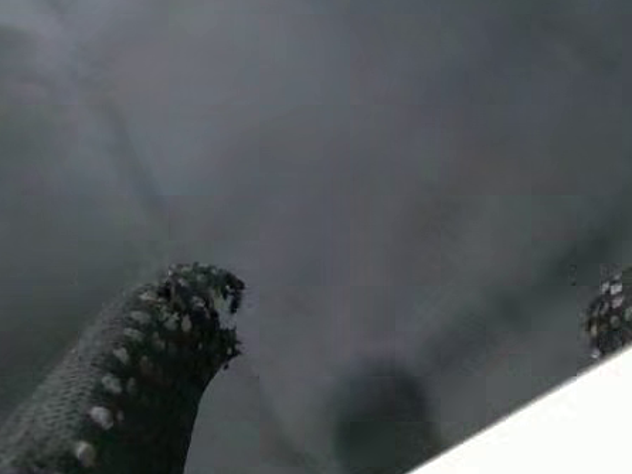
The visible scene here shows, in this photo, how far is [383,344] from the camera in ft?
0.536

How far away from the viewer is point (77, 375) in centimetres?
6.9

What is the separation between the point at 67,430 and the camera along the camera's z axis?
0.200 feet

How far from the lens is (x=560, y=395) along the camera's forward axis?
58mm

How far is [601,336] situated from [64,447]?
0.083 meters

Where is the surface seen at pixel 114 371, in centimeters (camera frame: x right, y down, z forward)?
(-2.4, 1.6, 6.9)

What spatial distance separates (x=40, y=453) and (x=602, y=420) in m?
0.055

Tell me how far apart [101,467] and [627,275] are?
3.54 inches

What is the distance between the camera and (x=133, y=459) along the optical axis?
67mm

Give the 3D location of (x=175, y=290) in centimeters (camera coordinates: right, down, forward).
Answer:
(-2.1, 0.8, 8.8)

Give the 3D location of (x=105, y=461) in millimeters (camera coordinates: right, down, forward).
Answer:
(-22, 24, 62)

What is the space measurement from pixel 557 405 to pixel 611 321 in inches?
1.81

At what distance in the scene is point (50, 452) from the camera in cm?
5.9

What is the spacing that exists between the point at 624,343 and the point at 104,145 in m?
0.175

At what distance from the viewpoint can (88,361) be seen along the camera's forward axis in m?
0.071

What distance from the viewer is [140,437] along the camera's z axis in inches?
2.72

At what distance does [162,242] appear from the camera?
193mm
